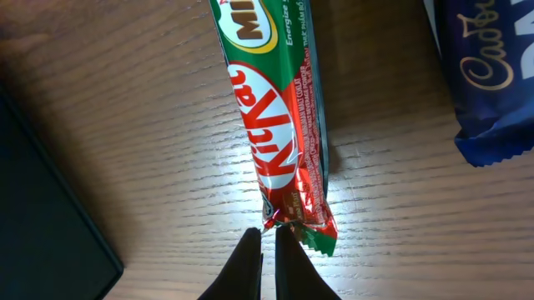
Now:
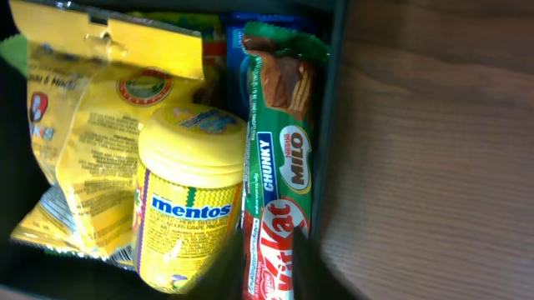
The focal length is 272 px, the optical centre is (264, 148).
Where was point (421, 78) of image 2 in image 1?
[42, 12]
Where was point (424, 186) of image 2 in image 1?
[139, 144]
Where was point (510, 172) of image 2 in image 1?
[200, 87]
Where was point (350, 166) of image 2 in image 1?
[69, 151]
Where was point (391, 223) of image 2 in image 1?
[145, 198]
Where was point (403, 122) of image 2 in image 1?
[70, 78]
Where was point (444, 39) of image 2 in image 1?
out of view
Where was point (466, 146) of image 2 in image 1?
[139, 75]
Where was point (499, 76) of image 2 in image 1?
out of view
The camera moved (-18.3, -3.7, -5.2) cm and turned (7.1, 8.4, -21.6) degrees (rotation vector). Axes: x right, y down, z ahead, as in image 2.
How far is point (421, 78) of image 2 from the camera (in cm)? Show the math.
Same point in image 1: (42, 12)
Lens distortion: small
With the camera's turn undone = (42, 12) rotated by (-7.1, -8.4, 21.6) degrees = (55, -43)
Parallax in x = 55 − 421 = -366 px
Pixels from centre = 55 − 264 = -209 px
Depth = (focal length × move right − pixels from centre × move ahead) ÷ parallax = (272 × (-18.3) − (-209) × (-5.2)) ÷ (-366) = (-4977.6 − 1086.8) ÷ (-366) = -6064.4 ÷ (-366) = 16.6 cm
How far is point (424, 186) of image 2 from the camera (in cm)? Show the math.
Same point in image 1: (139, 144)
Lens distortion: small
With the camera's turn undone = (139, 144) rotated by (-7.1, -8.4, 21.6) degrees = (93, 121)
Parallax in x = 93 − 424 = -331 px
Pixels from centre = 93 − 264 = -171 px
Depth = (focal length × move right − pixels from centre × move ahead) ÷ parallax = (272 × (-18.3) − (-171) × (-5.2)) ÷ (-331) = (-4977.6 − 889.2) ÷ (-331) = -5866.8 ÷ (-331) = 17.7 cm
